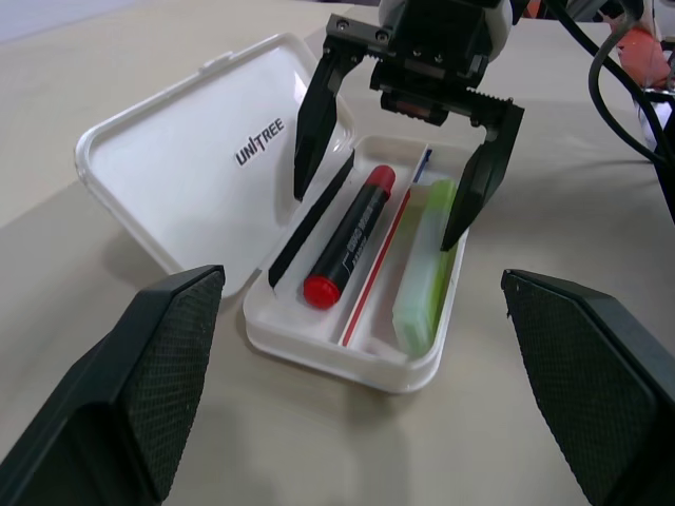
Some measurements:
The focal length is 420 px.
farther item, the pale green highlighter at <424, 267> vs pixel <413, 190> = pixel <413, 190>
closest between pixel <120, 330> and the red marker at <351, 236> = pixel <120, 330>
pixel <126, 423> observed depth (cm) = 5.8
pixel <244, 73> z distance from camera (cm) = 23.1
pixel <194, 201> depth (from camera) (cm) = 18.6
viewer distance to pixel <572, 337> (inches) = 2.9
